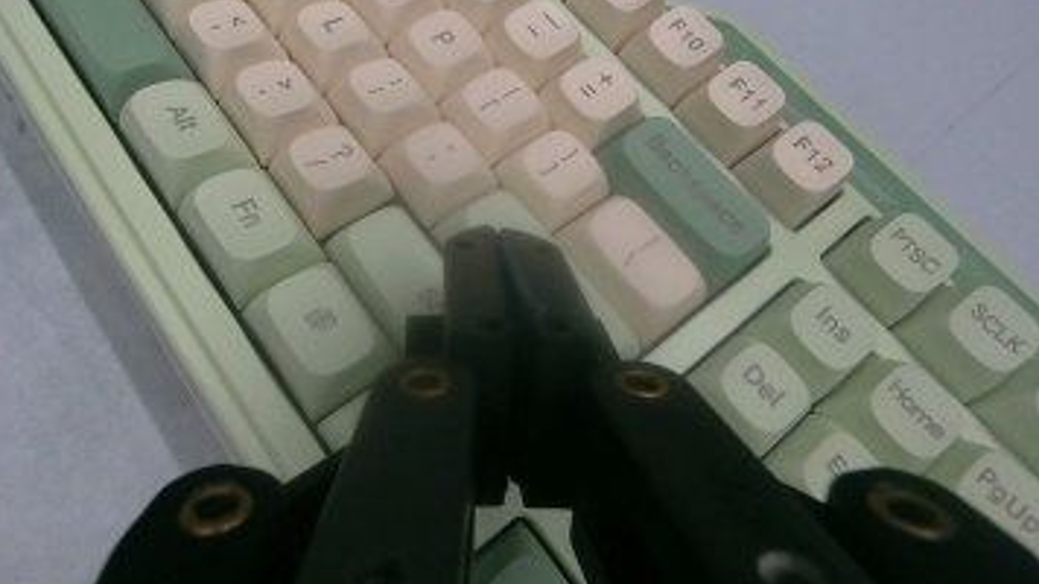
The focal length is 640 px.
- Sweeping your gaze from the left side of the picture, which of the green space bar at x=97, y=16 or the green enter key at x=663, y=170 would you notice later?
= the green enter key
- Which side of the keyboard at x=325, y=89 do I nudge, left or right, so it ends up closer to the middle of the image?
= left
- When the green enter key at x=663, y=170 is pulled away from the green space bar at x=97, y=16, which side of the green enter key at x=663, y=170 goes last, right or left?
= left
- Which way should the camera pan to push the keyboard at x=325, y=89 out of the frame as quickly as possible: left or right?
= right
